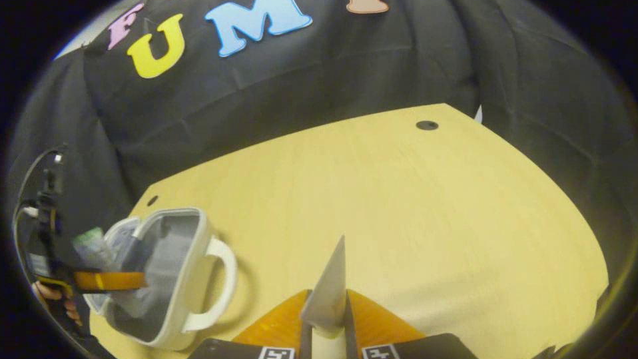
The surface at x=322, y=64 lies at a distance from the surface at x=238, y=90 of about 30 centimetres.
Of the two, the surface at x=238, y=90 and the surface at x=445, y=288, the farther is the surface at x=238, y=90.
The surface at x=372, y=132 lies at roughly 48 centimetres from the camera.
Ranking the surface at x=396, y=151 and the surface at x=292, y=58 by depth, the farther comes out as the surface at x=292, y=58.
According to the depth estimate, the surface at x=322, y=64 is 60 centimetres from the camera.
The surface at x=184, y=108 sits 66 centimetres from the camera.
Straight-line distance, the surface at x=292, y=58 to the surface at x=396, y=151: 49 centimetres.
